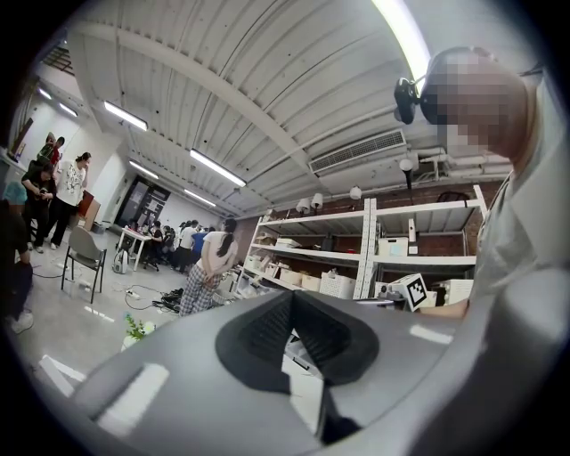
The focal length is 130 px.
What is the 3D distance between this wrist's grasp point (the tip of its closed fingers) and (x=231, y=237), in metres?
1.621

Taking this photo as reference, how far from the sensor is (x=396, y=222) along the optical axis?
115.6 centimetres

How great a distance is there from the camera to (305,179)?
103.55 inches

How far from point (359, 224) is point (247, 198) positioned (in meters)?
3.552

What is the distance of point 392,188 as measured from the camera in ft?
5.023

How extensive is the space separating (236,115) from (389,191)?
251.8 cm

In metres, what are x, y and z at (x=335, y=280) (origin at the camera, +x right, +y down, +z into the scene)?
(0.448, 0.491, 1.160)

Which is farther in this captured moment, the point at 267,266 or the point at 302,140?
the point at 267,266

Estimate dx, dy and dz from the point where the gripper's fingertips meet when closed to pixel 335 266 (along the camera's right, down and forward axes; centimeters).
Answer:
(69.8, 52.4, 174.7)

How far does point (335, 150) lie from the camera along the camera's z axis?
5.850 feet

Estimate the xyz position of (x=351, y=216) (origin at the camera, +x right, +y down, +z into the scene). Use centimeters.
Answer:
(66.2, -10.7, 130.4)

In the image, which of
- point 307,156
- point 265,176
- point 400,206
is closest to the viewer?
point 400,206

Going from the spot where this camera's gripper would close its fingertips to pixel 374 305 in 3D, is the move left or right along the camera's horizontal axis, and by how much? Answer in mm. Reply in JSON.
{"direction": "right", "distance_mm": 170}

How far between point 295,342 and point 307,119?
8.456 ft

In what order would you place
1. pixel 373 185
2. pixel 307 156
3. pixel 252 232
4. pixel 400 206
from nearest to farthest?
pixel 400 206
pixel 373 185
pixel 307 156
pixel 252 232

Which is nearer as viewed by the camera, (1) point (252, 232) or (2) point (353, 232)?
(2) point (353, 232)

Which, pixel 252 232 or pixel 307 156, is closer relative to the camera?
pixel 307 156

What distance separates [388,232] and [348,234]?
1.841 ft

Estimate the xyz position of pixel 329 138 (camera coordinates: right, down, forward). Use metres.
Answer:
(0.601, -1.244, 1.634)

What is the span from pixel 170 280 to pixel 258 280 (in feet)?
8.126

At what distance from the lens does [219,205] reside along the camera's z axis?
5.015 metres

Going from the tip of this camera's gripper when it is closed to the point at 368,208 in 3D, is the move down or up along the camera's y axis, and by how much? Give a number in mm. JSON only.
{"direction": "up", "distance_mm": 232}

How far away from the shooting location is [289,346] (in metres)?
1.070

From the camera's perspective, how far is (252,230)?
4.266m

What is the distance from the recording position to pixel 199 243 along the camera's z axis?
3315 mm

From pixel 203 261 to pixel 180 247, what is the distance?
3.417m

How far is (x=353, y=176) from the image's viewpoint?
5.682 feet
